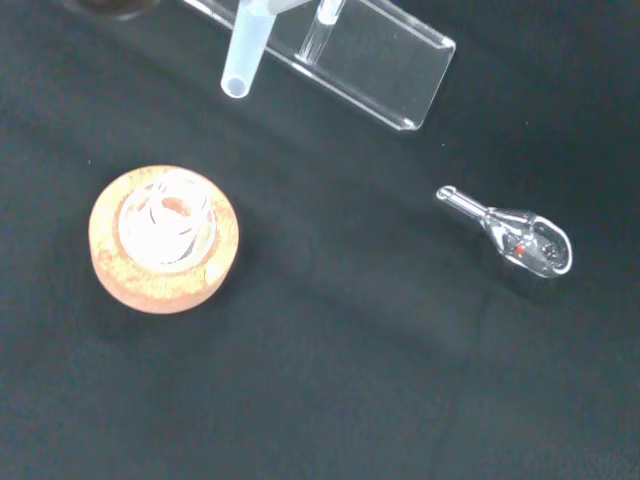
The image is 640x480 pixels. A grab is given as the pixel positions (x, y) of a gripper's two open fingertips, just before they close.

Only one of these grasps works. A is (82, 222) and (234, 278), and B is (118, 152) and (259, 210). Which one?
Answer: A

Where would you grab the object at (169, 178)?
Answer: [[80, 227], [239, 260]]

